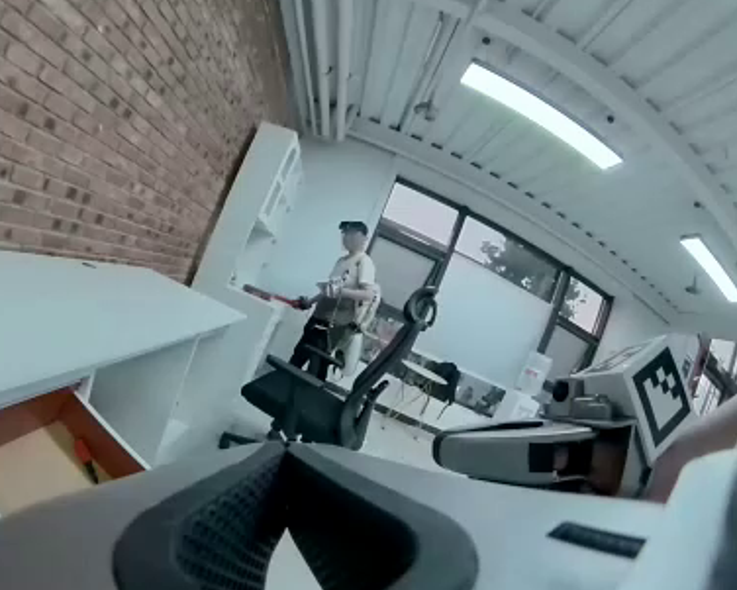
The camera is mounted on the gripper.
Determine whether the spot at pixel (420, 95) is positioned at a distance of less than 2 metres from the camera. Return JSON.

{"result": false}

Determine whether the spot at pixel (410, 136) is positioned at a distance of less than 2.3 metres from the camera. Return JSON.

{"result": false}

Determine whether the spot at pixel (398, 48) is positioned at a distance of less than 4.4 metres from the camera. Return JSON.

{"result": true}

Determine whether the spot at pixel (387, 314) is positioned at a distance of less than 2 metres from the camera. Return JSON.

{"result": false}

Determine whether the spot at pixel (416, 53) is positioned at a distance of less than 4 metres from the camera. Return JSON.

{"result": true}

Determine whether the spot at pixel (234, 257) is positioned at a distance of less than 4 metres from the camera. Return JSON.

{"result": true}

